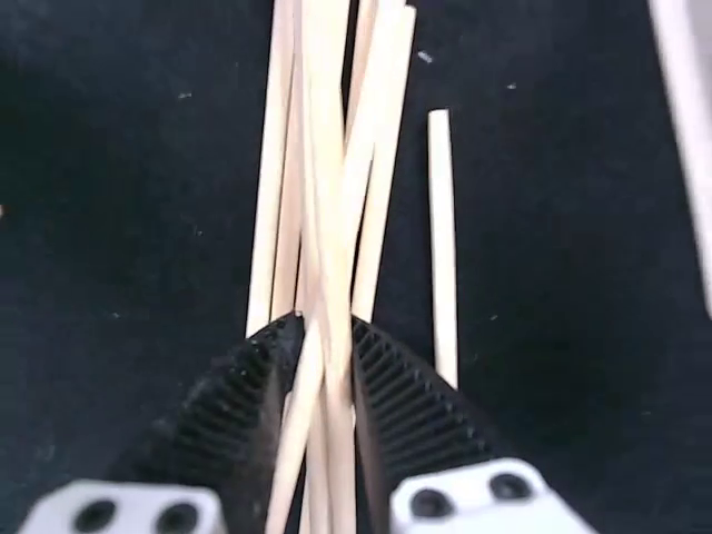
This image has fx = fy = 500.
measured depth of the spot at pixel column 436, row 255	5.5 inches
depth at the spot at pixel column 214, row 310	5.5 inches
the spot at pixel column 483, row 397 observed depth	5.9 inches
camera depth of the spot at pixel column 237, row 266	5.4 inches
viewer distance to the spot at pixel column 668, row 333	5.8 inches
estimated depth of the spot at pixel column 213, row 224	5.3 inches
